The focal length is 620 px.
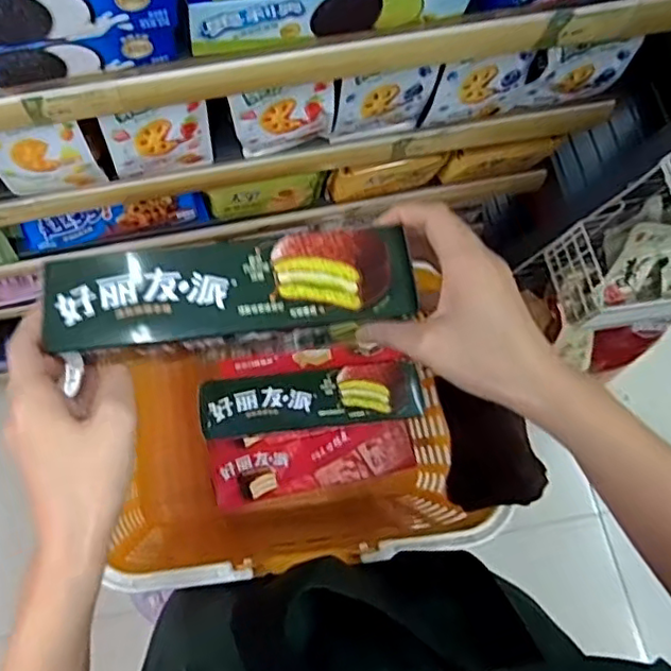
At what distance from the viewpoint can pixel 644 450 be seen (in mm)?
353

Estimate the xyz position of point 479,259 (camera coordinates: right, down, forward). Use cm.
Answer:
(8.2, -4.6, 37.2)

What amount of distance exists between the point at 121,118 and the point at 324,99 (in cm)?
18.1

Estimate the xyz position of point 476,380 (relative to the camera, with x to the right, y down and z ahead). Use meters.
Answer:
(0.076, 0.022, 0.369)

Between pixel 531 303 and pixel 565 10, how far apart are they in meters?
0.61

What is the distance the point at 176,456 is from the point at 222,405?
0.23 m

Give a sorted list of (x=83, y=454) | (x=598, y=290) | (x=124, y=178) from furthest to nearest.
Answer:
(x=598, y=290), (x=124, y=178), (x=83, y=454)

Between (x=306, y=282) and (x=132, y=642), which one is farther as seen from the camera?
(x=132, y=642)

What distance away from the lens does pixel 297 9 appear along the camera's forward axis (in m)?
0.41

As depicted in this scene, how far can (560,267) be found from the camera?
2.696ft

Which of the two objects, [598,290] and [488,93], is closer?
[488,93]

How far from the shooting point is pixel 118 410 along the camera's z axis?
0.33 meters

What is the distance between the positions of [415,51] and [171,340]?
319 millimetres

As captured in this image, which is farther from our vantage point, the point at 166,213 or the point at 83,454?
the point at 166,213

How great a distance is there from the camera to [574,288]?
31.15 inches

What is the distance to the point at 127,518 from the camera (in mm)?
782

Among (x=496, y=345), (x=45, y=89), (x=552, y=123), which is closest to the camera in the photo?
(x=496, y=345)

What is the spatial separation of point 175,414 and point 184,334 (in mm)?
486

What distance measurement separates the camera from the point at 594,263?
751 millimetres

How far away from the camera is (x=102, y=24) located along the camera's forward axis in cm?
35.5

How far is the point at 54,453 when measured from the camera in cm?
32.0

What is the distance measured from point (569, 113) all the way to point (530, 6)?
217 mm

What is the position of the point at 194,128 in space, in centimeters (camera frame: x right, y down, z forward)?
(-12.9, -19.0, 53.6)
